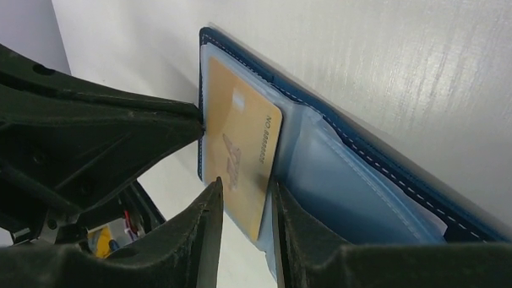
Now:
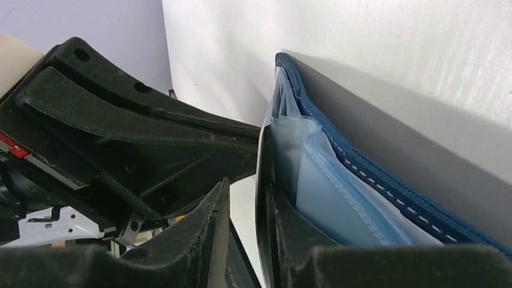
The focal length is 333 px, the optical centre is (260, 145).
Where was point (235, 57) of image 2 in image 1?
[146, 39]
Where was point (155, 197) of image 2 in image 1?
[76, 187]
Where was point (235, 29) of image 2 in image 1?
[143, 10]
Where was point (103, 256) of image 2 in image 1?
on the gripper
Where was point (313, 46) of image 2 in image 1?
[230, 10]
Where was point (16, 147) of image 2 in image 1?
out of view
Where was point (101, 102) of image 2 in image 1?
out of view
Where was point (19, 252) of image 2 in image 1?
on the gripper
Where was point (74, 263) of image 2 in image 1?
on the gripper
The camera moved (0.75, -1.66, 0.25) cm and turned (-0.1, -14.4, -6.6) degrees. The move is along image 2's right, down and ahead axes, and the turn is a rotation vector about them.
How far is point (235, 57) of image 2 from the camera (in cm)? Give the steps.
In image 1: (146, 39)
Lens distortion: small
With the camera's turn undone = (146, 39) rotated by (0.1, 14.4, 6.6) degrees = (246, 36)
Parallax in y = 36 − 57 = -21 px
Pixels from centre = 36 − 145 = -109 px
Depth = (focal length × move down − pixels from centre × move ahead) / parallax = (333 × (-1.66) − (-109) × 0.25) / (-21) = (-552.78 − (-27.25)) / (-21) = -525.53 / (-21) = 25.0 cm
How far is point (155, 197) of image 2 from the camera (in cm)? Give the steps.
In image 1: (76, 187)
Lens distortion: small
With the camera's turn undone = (76, 187) rotated by (0.1, 14.4, 6.6) degrees = (171, 168)
Parallax in y = 168 − 197 = -29 px
Pixels from centre = 168 − 145 = 23 px
Depth = (focal length × move down − pixels from centre × move ahead) / parallax = (333 × (-1.66) − 23 × 0.25) / (-29) = (-552.78 − 5.75) / (-29) = -558.53 / (-29) = 19.3 cm
